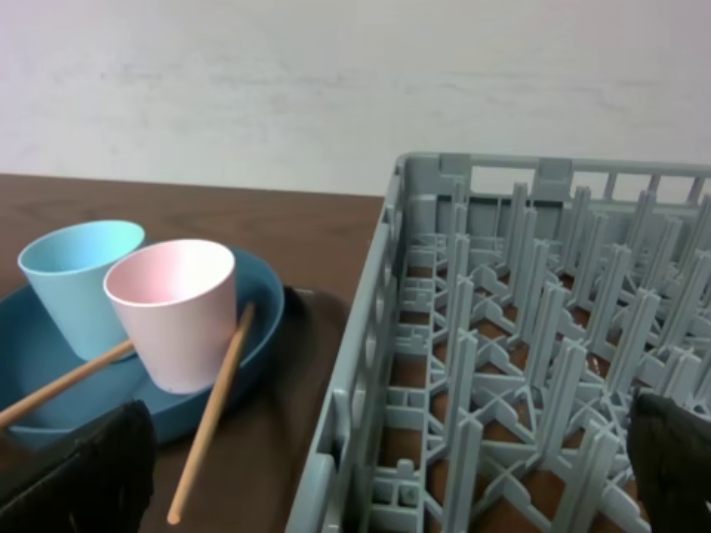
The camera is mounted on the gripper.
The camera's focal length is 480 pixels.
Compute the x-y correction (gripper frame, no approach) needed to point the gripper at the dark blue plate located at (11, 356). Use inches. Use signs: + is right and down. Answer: [-9.9, 4.7]
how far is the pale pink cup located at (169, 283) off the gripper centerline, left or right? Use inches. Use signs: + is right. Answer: -5.8
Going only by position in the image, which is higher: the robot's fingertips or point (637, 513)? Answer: the robot's fingertips
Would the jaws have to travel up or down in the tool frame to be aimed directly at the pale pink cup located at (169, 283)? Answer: down
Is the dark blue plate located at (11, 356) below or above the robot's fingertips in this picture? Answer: above
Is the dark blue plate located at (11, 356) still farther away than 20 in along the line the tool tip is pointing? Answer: no
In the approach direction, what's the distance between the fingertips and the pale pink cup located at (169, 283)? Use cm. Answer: 22.1
